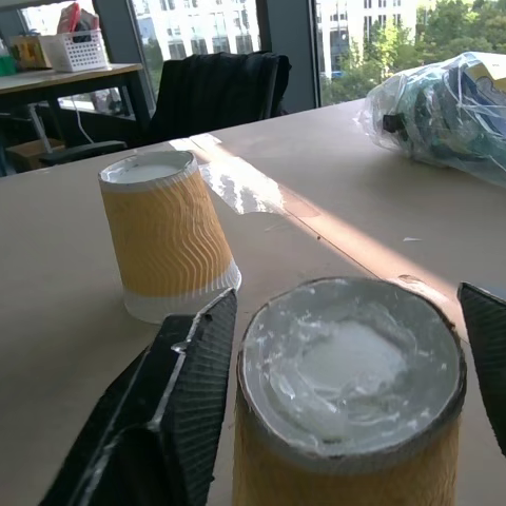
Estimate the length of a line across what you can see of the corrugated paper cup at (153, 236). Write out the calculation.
True size ≈ 6.0 cm
Edges: (114, 248), (217, 219)
Size in pixels = sqrt((217 - 114)^2 + (248 - 219)^2) = 107 px
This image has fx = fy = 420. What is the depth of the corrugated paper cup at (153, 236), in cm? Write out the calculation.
Depth = focal length * true size / size in pixels = 420 * 6.0 / 107 = 23.6 cm
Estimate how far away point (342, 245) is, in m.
0.306
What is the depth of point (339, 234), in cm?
32.0
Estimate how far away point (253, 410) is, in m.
0.080
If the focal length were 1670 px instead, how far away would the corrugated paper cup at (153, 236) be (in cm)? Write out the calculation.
Depth = focal length * true size / size in pixels = 1670 * 6.0 / 107 = 93.6 cm
